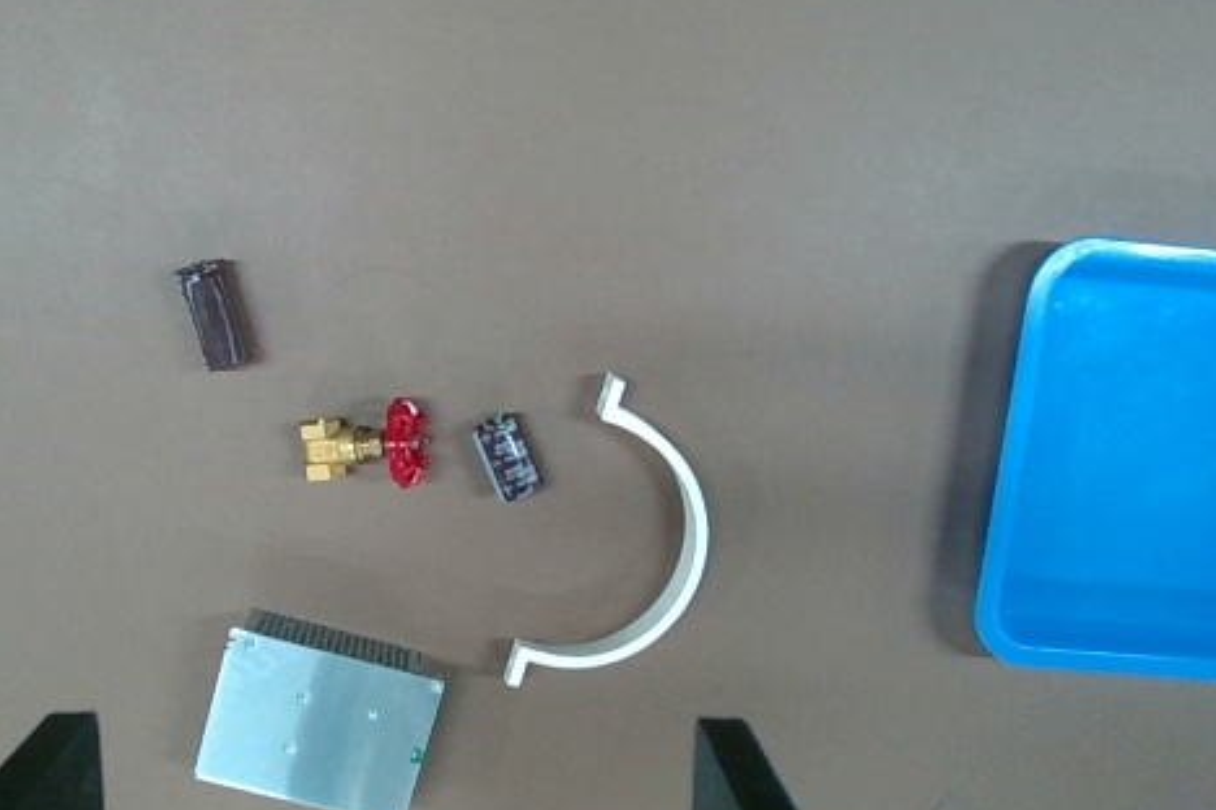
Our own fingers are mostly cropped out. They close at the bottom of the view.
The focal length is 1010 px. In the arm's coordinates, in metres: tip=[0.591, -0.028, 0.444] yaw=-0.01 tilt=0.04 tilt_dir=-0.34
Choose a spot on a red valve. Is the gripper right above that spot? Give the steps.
Red valve: pixel (404, 427)
Where the gripper would land: (414, 428)
Offset right in the picture: about -0.006 m
Offset up in the picture: about 0.002 m
Picture right, in the arm's axes = (cos(yaw), sin(yaw)) = (cos(-0.01), sin(-0.01)) = (1.000, -0.010)
Picture up, in the arm's axes = (-sin(yaw), cos(yaw)) = (0.010, 1.000)
Move = offset right * picture right + offset up * picture up = -0.006 * (1.000, -0.010) + 0.002 * (0.010, 1.000) = (-0.006, 0.002) m
Goal = tip + move = (0.591, -0.028) + (-0.006, 0.002) = (0.585, -0.026) m
Distance to move = sqrt((-0.006)^2 + 0.002^2) = 0.006 m
Lined up (within 0.02 m)? 0.006 < 0.02, so yes
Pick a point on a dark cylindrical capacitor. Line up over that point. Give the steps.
Dark cylindrical capacitor: pixel (206, 284)
Where the gripper would land: (414, 428)
Offset right in the picture: about -0.116 m
Offset up in the picture: about 0.085 m
Picture right, in the arm's axes = (cos(yaw), sin(yaw)) = (cos(-0.01), sin(-0.01)) = (1.000, -0.010)
Picture up, in the arm's axes = (-sin(yaw), cos(yaw)) = (0.010, 1.000)
Move = offset right * picture right + offset up * picture up = -0.116 * (1.000, -0.010) + 0.085 * (0.010, 1.000) = (-0.115, 0.086) m
Goal = tip + move = (0.591, -0.028) + (-0.115, 0.086) = (0.476, 0.058) m
Distance to move = sqrt((-0.115)^2 + 0.086^2) = 0.144 m
Lined up to begin with (within 0.02 m)? 0.144 >= 0.02, so no
